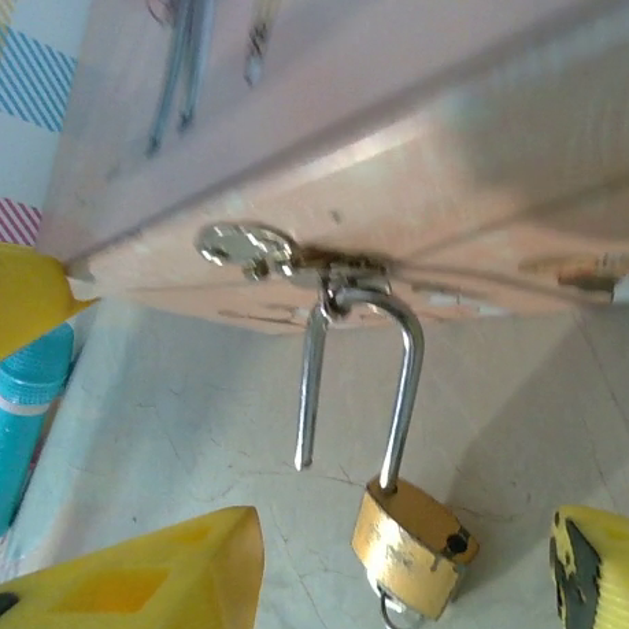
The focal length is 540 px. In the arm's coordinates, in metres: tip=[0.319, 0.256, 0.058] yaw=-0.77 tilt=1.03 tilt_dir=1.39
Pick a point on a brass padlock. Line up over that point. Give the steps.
Brass padlock: at (410, 541)
Where the gripper would land: (541, 527)
Gap right in the image ≈ -0.020 m
Gap up in the image ≈ -0.003 m
Image right, in the arm's axes = (cos(yaw), sin(yaw)) = (cos(-0.77), sin(-0.77)) = (0.718, -0.696)
Image up, in the arm's axes = (-sin(yaw), cos(yaw)) = (0.696, 0.718)
Move = gap right × image right + gap up × image up = -0.020 × (0.718, -0.696) + (-0.003) × (0.696, 0.718) = (-0.016, 0.012) m
New position = tip + move = (0.319, 0.256) + (-0.016, 0.012) = (0.303, 0.268) m
Length of the move = √((-0.016)² + 0.012²) = 0.02000 m
Lined up to begin with (within 0.02 m)? 0.02000 ≥ 0.02, so no
